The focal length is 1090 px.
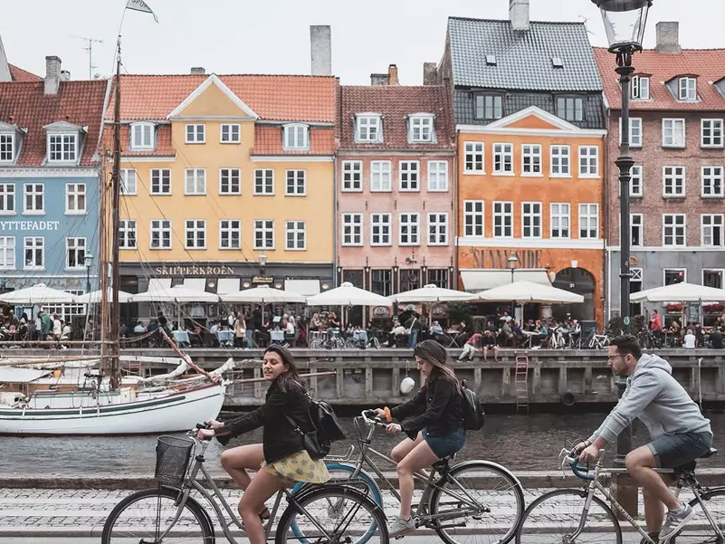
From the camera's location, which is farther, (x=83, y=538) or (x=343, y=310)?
(x=343, y=310)

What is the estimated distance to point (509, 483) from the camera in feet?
28.8

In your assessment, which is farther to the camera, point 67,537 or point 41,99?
point 41,99

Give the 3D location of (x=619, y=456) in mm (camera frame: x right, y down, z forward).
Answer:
(2376, 1709, 10154)

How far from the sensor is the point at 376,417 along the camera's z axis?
8924mm

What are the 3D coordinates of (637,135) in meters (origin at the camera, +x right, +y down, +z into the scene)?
(12.14, -6.03, 48.77)

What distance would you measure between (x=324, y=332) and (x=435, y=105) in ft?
59.5

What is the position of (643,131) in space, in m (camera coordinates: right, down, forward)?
(12.38, -6.19, 48.78)

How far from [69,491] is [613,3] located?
7.57 metres

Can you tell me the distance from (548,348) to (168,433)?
13219 mm

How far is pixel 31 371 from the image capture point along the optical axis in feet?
95.3

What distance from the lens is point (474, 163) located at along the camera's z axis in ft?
156

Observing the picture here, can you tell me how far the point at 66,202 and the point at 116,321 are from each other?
21099 millimetres

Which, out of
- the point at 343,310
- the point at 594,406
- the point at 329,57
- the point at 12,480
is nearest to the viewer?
the point at 12,480

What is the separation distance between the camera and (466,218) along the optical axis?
47.3 metres

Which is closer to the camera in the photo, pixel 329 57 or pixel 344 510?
pixel 344 510

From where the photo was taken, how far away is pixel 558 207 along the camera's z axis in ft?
157

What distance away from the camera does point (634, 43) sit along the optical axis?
10.7 metres

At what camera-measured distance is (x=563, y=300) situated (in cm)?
3479

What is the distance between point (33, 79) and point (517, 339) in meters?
37.3

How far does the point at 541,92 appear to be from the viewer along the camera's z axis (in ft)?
159

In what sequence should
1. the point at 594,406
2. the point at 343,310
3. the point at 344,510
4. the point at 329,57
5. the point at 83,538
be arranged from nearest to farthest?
the point at 344,510, the point at 83,538, the point at 594,406, the point at 343,310, the point at 329,57

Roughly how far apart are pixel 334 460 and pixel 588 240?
132 ft
